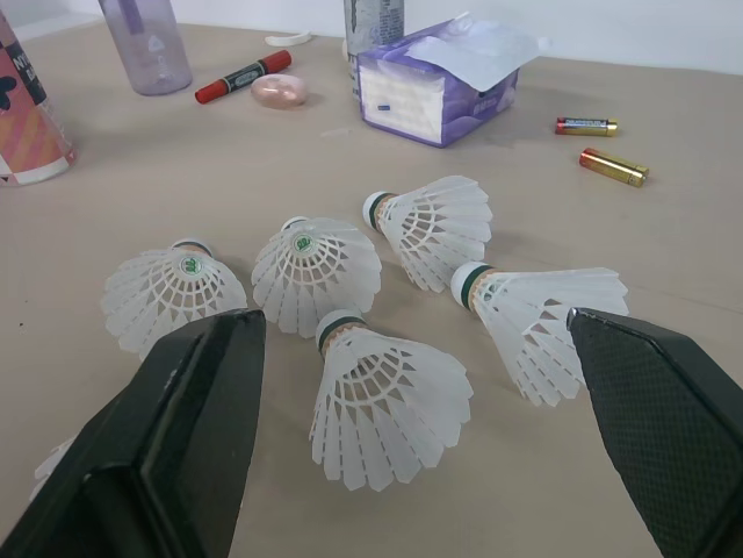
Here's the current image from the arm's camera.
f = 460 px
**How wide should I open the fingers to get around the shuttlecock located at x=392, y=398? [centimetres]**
5.9

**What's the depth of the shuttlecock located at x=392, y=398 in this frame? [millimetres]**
179

